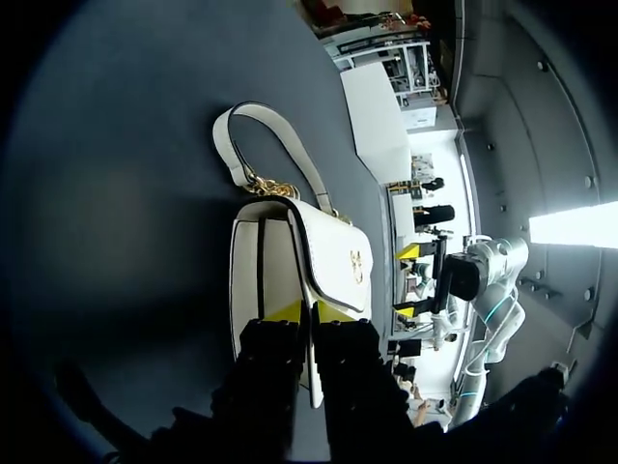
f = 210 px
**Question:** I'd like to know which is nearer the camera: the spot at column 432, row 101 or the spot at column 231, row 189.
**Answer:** The spot at column 231, row 189.

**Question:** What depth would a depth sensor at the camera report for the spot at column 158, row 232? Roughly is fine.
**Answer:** 0.09 m.

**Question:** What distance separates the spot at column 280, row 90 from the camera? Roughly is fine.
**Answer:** 0.22 m.

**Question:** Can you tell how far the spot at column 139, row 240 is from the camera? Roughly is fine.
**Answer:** 0.08 m.

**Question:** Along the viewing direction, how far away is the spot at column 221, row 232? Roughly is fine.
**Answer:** 0.14 m.

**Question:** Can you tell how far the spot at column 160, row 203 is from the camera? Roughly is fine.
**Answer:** 0.09 m.

